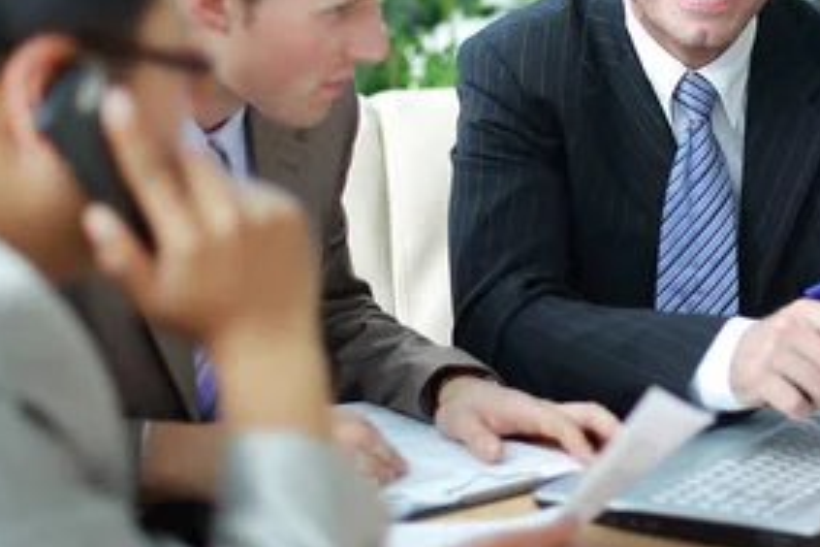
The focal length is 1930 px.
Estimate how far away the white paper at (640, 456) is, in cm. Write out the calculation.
Opposite edges: (563, 513), (695, 406)
Real size: about 13.1 cm
Apparent size = sqrt((695 - 563)^2 + (513 - 406)^2) = 170 px
Depth = focal length * real size / apparent size = 1930 * 13.1 / 170 = 148.7 cm
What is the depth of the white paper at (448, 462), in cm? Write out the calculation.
Opposite edges: (345, 409), (579, 465)
Real size: about 22.6 cm
Apparent size = sqrt((579 - 345)^2 + (465 - 409)^2) = 241 px
Depth = focal length * real size / apparent size = 1930 * 22.6 / 241 = 181.0 cm
